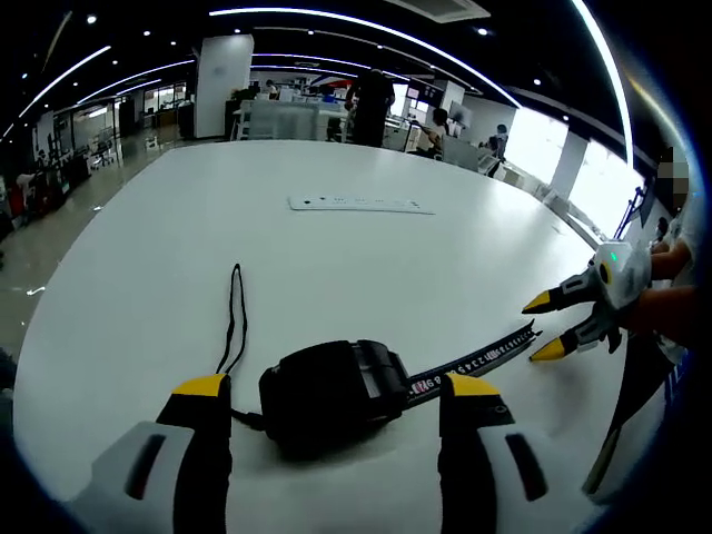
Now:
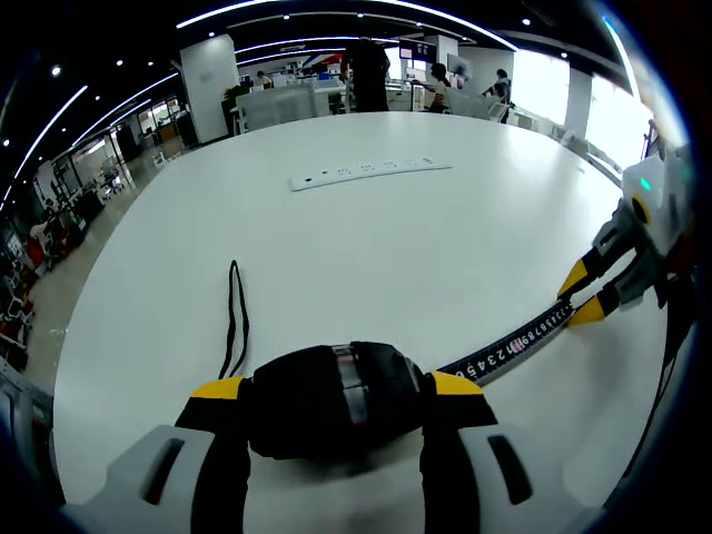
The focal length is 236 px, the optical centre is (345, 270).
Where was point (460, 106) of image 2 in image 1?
[451, 153]
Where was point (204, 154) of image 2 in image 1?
[202, 151]
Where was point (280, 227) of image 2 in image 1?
[279, 241]
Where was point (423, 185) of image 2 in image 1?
[408, 225]
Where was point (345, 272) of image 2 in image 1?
[336, 291]
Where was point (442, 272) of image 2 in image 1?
[418, 303]
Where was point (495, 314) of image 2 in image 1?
[461, 343]
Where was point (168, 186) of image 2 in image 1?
[166, 174]
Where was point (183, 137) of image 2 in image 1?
[180, 127]
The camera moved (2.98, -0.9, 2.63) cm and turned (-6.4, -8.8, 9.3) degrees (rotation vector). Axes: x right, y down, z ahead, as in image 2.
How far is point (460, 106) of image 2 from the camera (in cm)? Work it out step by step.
Match in image 1: (451, 153)
Lens distortion: too large to triangulate
Estimated depth ≈ 100.8 cm
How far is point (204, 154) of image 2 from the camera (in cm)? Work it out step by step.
Match in image 1: (202, 151)
Lens distortion: too large to triangulate
Estimated depth ≈ 60.3 cm
